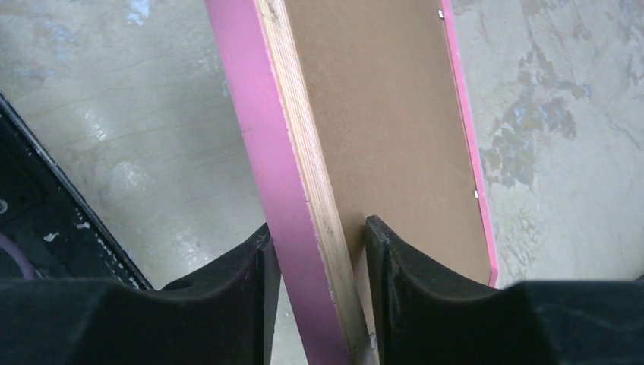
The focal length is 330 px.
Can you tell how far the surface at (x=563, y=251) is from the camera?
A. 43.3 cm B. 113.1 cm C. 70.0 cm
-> A
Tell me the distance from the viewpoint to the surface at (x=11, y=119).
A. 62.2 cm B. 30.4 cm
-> B
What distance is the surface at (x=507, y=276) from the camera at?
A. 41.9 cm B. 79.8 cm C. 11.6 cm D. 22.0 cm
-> A
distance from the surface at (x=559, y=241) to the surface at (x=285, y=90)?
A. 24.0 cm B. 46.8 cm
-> B
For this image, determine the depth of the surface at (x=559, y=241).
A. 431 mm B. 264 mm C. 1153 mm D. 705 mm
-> A
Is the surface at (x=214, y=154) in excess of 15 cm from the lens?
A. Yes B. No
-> A
